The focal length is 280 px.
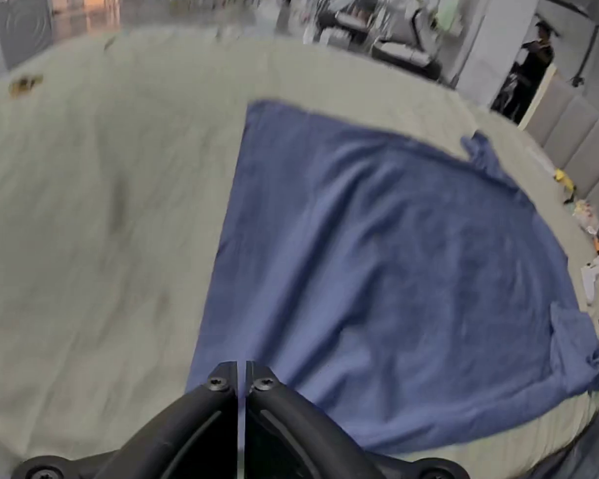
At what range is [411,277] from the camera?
10.94 inches

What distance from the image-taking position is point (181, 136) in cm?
31.7

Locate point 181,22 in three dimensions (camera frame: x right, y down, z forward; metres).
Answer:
(-1.413, -2.976, 2.799)

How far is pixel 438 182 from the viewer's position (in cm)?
41.6

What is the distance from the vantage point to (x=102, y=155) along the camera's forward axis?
0.265 metres

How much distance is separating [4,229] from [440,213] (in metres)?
0.528

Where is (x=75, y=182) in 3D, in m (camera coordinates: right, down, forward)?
(-0.239, -0.065, 0.232)

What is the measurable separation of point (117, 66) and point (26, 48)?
6.884 ft

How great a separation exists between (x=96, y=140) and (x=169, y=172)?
0.131 metres

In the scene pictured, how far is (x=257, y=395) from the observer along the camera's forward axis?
81mm

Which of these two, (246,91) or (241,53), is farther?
(241,53)

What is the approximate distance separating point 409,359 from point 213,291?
0.177 meters

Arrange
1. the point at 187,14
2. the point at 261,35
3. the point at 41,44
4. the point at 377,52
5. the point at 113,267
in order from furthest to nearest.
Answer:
the point at 187,14 → the point at 377,52 → the point at 41,44 → the point at 261,35 → the point at 113,267

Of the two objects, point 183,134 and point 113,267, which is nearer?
point 113,267

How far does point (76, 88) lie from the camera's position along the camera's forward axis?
13.83 inches

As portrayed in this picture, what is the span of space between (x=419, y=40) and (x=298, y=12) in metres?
3.033

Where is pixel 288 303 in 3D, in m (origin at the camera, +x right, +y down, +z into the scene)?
(-0.008, 0.050, 0.217)

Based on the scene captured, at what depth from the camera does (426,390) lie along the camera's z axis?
8.08 inches

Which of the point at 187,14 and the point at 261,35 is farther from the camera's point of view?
the point at 187,14

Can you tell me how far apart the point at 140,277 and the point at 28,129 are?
1.146ft

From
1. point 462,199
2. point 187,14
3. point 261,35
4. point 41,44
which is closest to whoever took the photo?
point 462,199

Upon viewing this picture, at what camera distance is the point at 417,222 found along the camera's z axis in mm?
336

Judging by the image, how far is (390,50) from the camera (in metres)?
2.307
